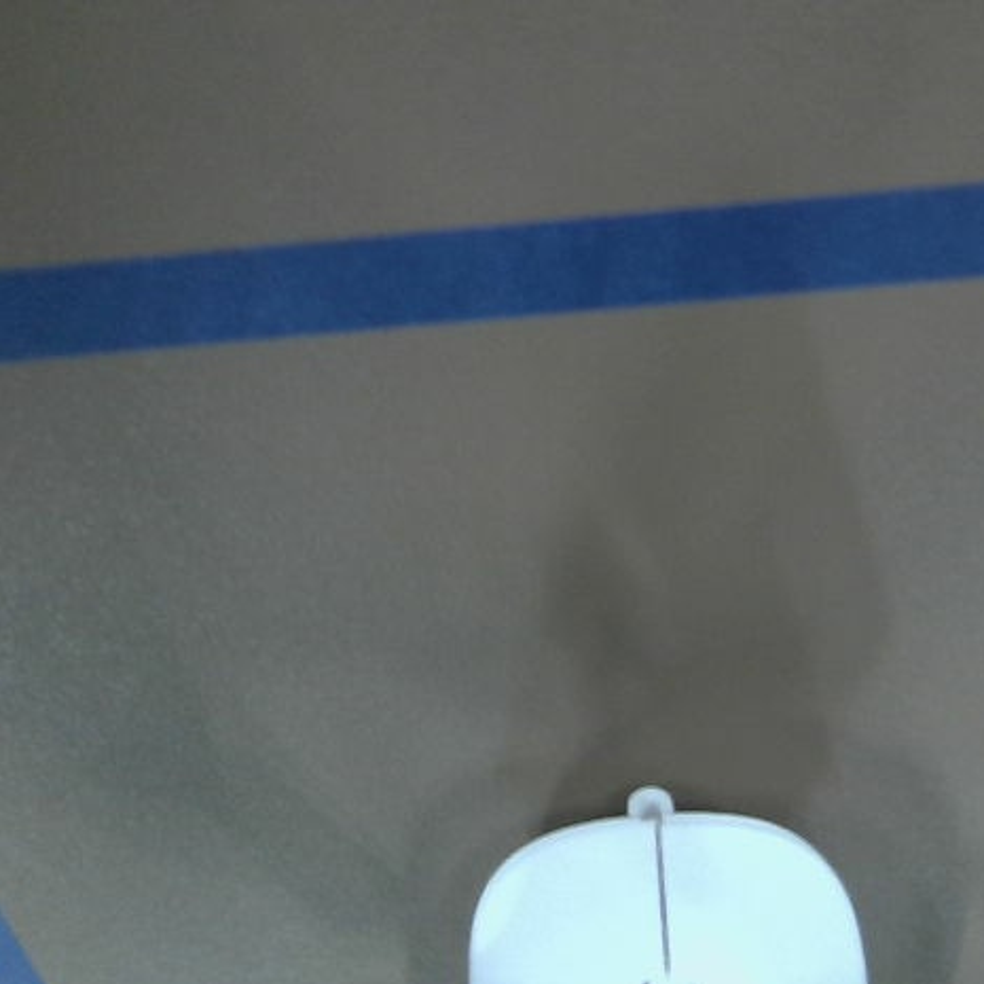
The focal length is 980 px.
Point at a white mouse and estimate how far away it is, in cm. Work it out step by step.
Pixel: (657, 910)
Endpoints: (479, 901), (849, 901)
Size in the image = 849 − 479 = 370 px
Actual size ≈ 5.3 cm
Depth = focal length × actual size / size in the image = 980 × 5.3 / 370 = 14.0 cm
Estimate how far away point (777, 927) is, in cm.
13.4
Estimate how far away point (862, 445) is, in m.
0.117
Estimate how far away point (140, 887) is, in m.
0.150
